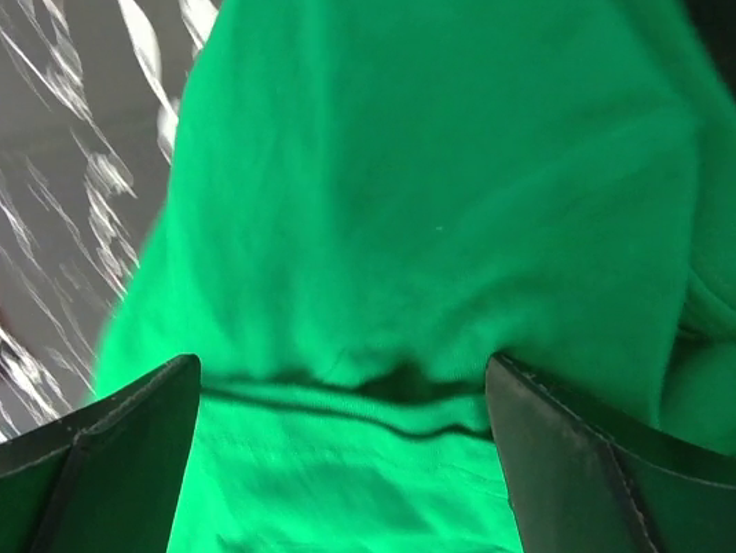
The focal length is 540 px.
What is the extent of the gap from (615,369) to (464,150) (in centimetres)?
6.1

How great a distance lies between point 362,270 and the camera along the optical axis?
0.470 ft

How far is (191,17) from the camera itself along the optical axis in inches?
5.98

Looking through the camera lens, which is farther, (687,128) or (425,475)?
(425,475)

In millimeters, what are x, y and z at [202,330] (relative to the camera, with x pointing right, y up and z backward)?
(-55, -18, -178)

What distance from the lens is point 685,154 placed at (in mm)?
106

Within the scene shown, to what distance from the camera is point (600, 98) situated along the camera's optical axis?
10.9cm

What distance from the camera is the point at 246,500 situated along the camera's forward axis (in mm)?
196

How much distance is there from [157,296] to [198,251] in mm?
43

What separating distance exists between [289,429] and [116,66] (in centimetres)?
13.1

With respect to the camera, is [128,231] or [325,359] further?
[128,231]

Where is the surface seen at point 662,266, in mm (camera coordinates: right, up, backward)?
(62, 2, -115)

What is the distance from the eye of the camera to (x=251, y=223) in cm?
15.4

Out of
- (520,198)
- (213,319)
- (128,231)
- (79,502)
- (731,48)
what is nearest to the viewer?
(79,502)

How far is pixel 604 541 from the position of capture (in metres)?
0.082

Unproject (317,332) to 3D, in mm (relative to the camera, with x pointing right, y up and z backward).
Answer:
(-15, -16, -157)

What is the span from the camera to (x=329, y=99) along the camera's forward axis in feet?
0.424

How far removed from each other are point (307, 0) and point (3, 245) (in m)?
0.219

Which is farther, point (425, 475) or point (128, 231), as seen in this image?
point (128, 231)

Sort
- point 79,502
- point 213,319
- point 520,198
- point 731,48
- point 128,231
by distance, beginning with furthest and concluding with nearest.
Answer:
point 128,231 > point 213,319 > point 520,198 > point 731,48 > point 79,502

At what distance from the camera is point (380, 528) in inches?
6.84

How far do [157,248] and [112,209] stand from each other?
30 millimetres

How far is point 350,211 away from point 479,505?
0.313ft
